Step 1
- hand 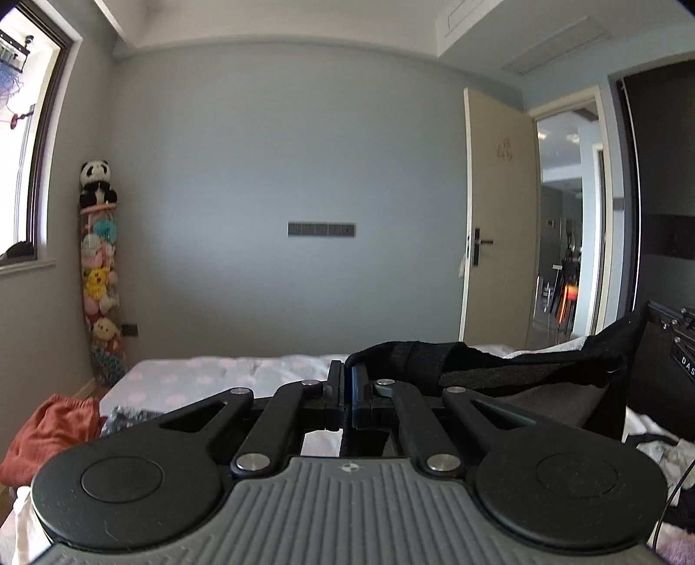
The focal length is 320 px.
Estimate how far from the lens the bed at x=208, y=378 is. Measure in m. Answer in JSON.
{"answer_m": 1.06}

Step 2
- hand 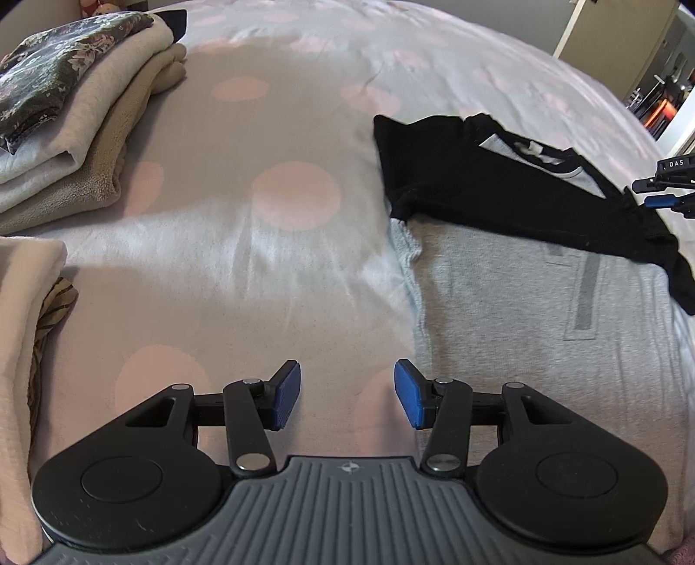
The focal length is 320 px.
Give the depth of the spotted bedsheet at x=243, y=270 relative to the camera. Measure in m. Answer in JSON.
{"answer_m": 0.21}

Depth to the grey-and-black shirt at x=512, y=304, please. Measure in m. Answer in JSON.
{"answer_m": 0.22}

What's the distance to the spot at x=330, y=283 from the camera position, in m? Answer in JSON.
{"answer_m": 0.21}

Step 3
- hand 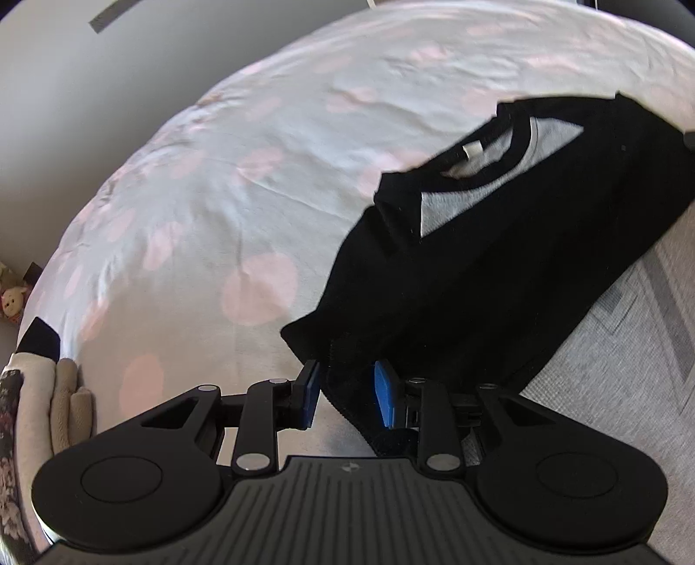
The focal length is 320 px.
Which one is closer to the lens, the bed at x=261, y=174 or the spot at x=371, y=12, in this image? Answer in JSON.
{"answer": "bed at x=261, y=174"}

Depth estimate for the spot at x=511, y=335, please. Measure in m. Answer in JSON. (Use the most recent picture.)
{"answer_m": 0.16}

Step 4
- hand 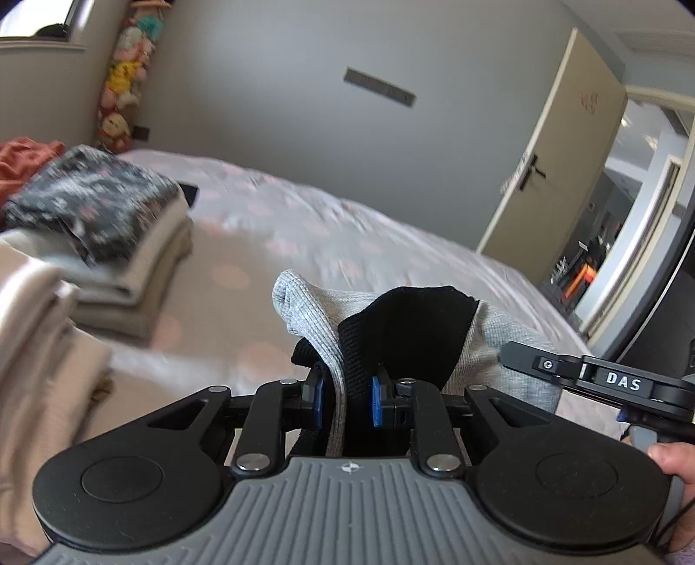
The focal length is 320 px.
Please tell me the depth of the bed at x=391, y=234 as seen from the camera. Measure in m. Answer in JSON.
{"answer_m": 1.02}

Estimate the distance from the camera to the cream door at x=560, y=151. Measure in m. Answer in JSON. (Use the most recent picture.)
{"answer_m": 1.62}

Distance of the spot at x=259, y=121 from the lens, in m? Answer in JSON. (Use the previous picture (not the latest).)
{"answer_m": 0.42}

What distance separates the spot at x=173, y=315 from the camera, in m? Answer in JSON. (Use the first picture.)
{"answer_m": 1.86}

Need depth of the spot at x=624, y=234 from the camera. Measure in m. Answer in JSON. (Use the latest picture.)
{"answer_m": 2.30}

